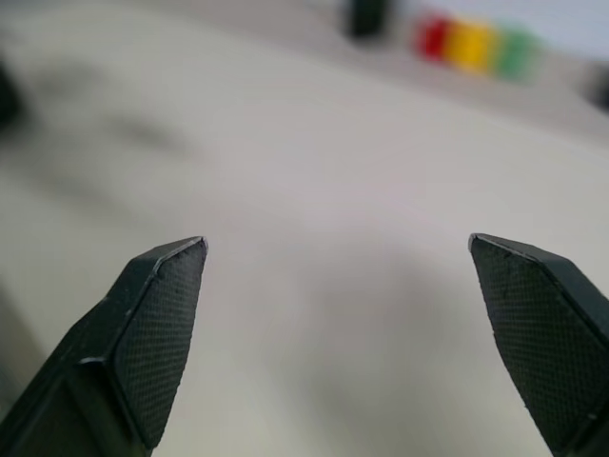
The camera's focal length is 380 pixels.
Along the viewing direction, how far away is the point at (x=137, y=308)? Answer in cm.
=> 6.4 centimeters
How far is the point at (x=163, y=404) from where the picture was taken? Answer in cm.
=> 7.2 centimeters
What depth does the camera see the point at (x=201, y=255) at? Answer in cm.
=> 10.1 centimeters
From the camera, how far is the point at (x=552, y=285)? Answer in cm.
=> 6.9 centimeters
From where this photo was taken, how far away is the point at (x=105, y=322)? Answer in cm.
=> 6.2 centimeters
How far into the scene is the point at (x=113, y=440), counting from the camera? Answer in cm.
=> 6.1 centimeters
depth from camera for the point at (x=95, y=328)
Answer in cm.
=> 6.1 centimeters
